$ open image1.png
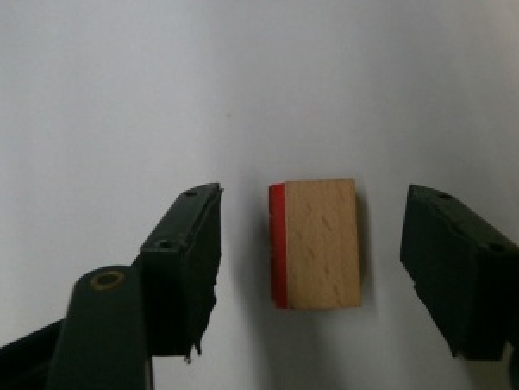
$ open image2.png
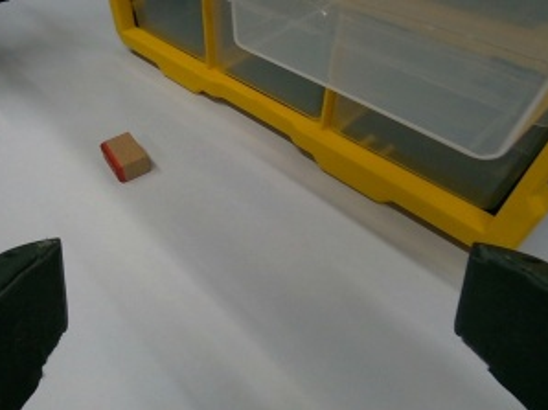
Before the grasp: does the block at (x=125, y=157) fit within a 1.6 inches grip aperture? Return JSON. {"estimate": true}
